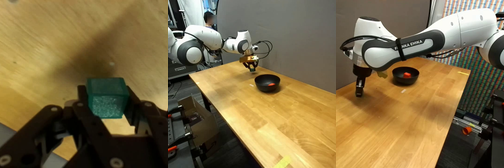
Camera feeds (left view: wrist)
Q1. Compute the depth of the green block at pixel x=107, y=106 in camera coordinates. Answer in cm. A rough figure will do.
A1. 15 cm

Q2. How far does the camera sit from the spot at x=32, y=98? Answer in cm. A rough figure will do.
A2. 20 cm

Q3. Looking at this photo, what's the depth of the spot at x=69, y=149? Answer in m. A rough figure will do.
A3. 0.26 m

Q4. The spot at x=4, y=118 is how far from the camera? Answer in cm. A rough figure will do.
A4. 23 cm

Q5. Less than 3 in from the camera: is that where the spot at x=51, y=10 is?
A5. No

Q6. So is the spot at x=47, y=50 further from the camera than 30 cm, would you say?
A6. No

